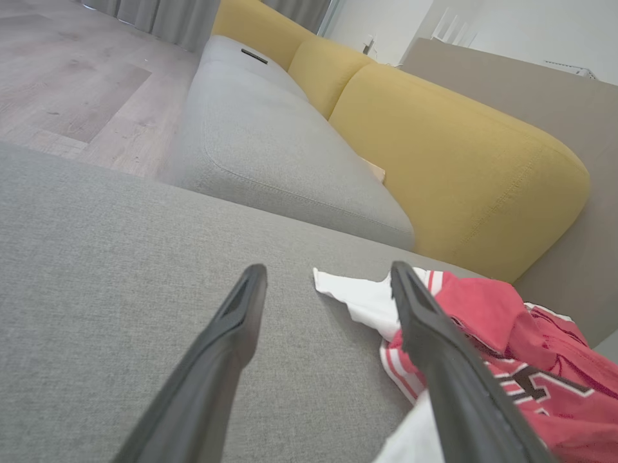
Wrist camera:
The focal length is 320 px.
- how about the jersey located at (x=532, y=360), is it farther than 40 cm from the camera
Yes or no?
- no
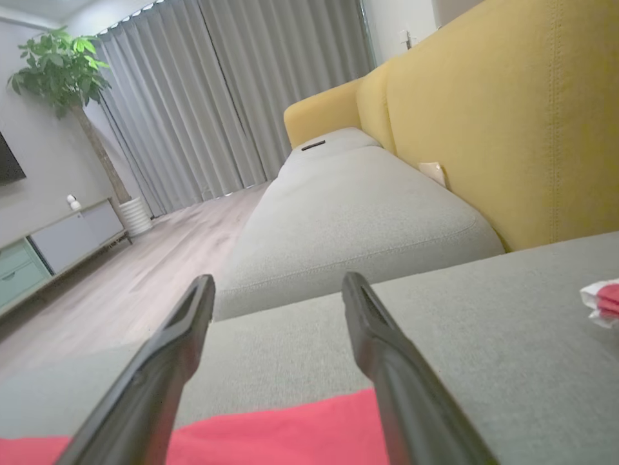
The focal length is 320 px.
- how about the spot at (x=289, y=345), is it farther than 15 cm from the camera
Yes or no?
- yes
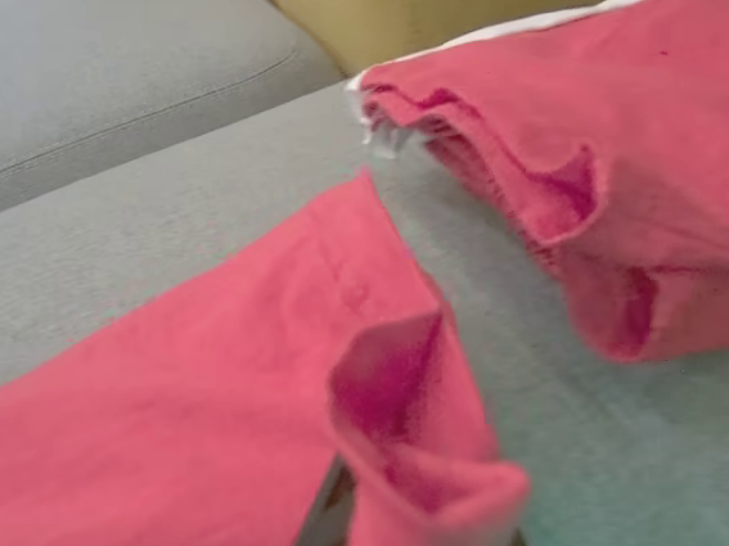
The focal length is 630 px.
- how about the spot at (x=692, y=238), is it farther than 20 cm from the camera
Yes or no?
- no
